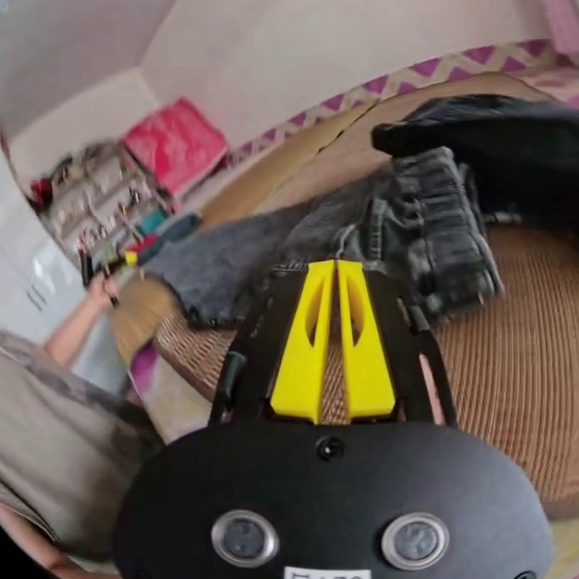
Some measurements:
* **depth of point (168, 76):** 208.5 centimeters
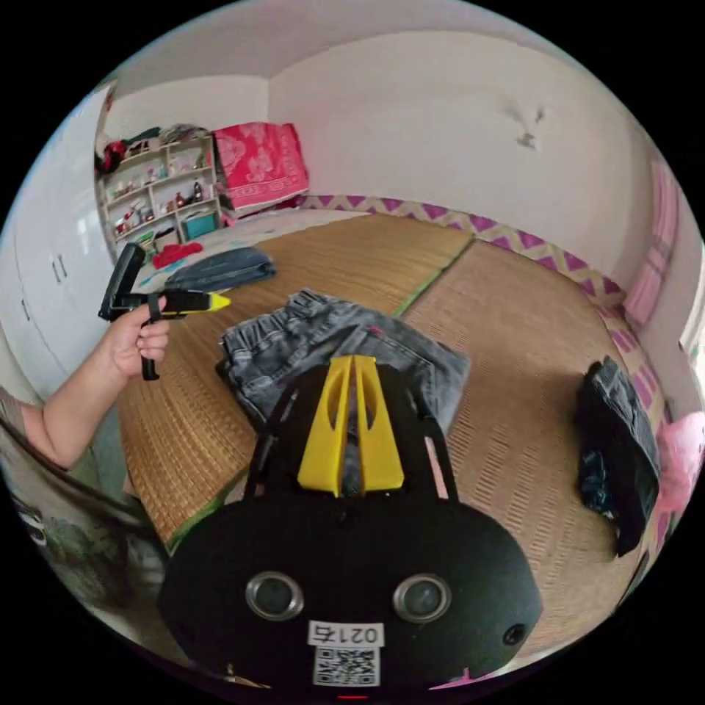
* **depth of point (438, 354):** 35.3 centimeters
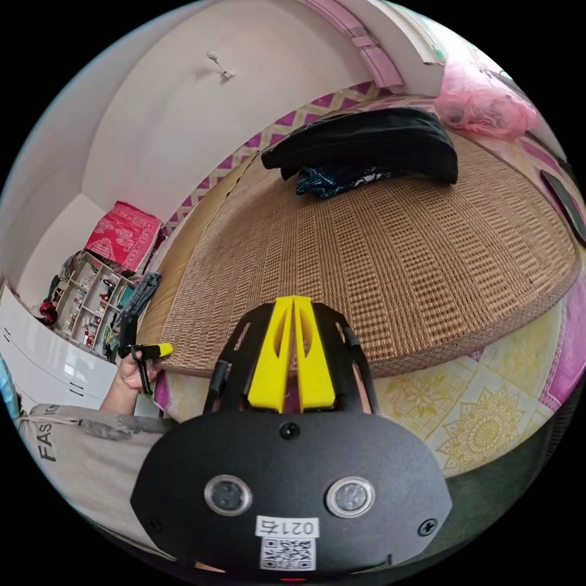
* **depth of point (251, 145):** 131.7 centimeters
